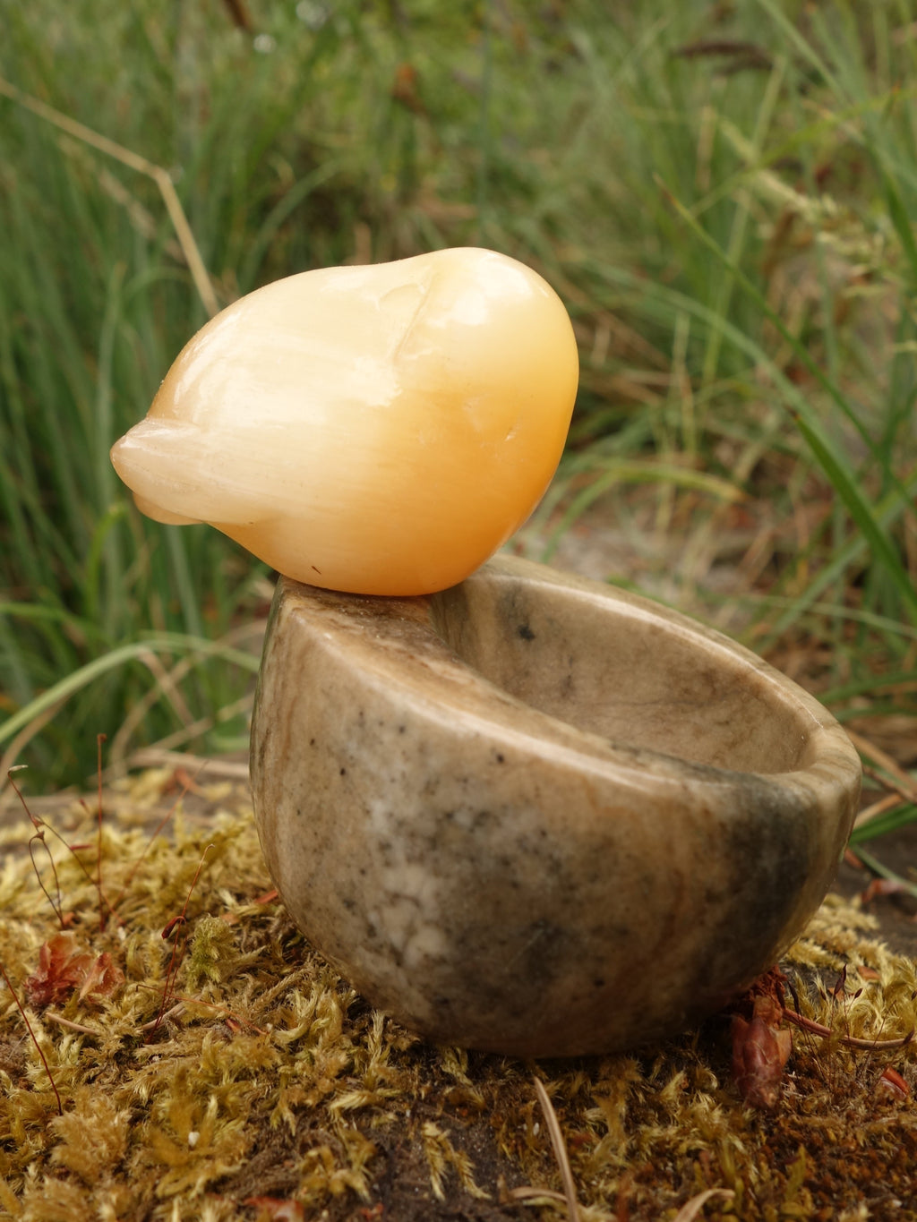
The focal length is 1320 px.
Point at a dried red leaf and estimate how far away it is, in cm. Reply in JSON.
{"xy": [760, 1052], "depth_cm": 20.5}
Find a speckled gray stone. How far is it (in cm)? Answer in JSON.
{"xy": [541, 807], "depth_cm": 18.2}
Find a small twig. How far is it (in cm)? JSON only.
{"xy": [98, 840], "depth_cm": 27.4}
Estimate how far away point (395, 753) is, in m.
0.188
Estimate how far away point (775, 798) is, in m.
0.188
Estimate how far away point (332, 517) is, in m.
0.206
